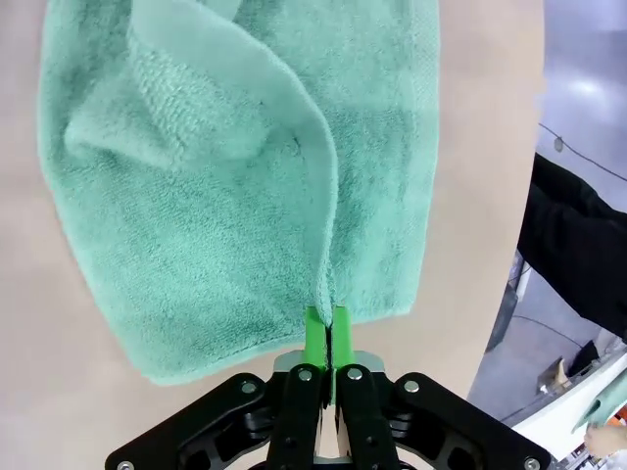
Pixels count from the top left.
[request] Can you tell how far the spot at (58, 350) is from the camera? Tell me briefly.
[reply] It's roughly 17.8 centimeters from the lens.
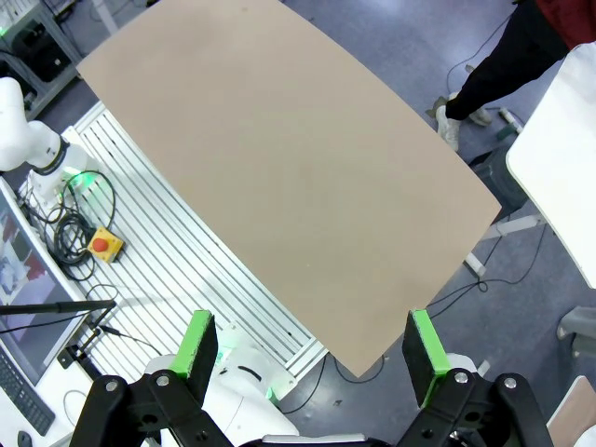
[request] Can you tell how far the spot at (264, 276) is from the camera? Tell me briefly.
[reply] It's roughly 75.2 centimeters from the lens.
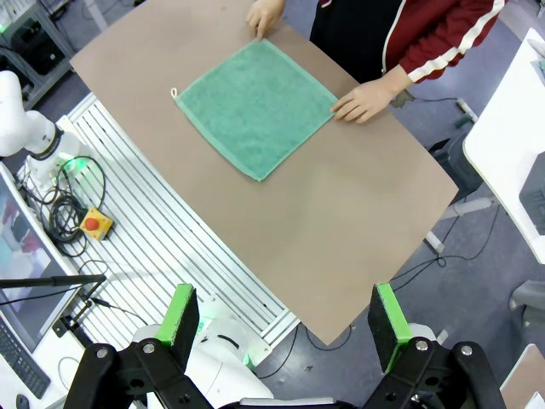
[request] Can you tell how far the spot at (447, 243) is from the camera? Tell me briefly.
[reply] It's roughly 172.3 centimeters from the lens.
